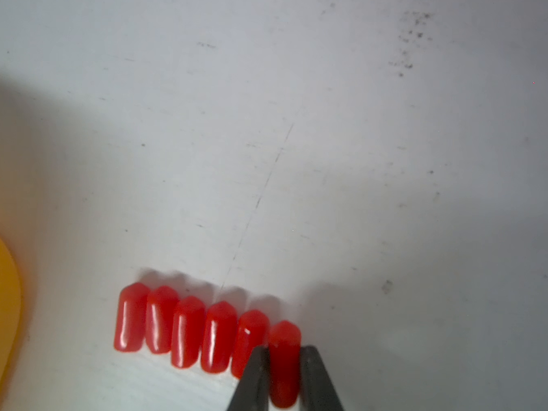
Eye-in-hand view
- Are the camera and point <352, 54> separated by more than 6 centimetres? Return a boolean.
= true
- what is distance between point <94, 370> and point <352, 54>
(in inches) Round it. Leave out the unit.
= 7
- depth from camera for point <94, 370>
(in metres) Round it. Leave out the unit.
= 0.12
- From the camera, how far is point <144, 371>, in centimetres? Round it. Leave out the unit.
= 12
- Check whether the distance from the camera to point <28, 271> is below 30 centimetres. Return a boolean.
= true
